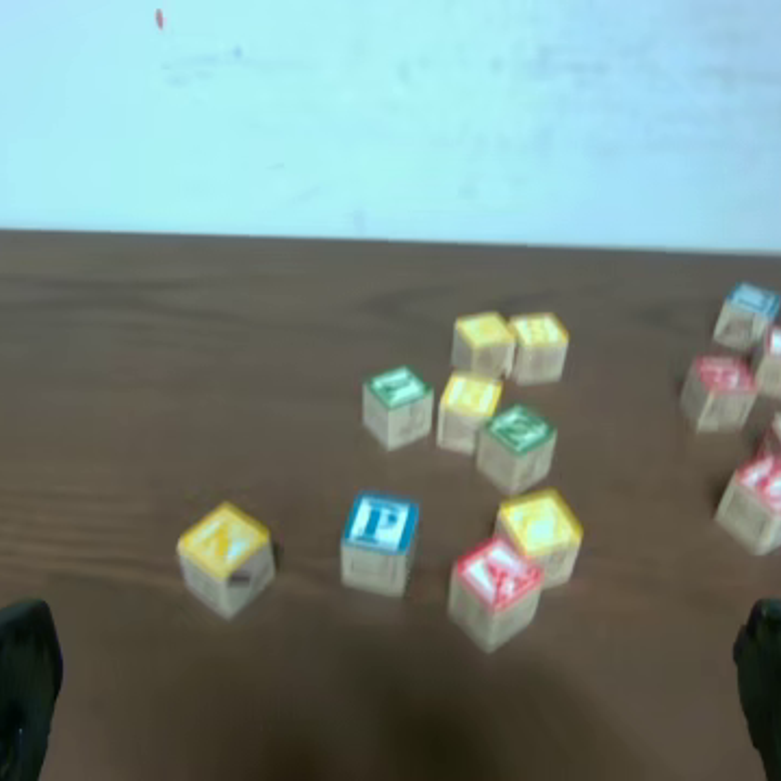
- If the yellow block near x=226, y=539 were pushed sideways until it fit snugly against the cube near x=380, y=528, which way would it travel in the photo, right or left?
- right
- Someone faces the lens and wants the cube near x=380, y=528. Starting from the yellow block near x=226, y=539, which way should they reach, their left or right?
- left
